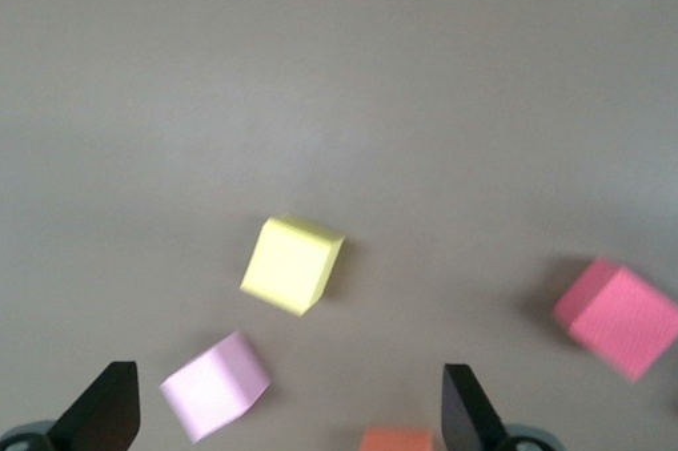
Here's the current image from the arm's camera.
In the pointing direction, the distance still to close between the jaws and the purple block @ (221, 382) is 28.6 centimetres.
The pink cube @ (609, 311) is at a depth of 38.5 centimetres.
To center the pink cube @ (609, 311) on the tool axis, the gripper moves 22.5 centimetres to the right and 4.2 centimetres down.
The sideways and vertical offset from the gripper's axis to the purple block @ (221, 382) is 8.0 centimetres to the left and 12.8 centimetres down.
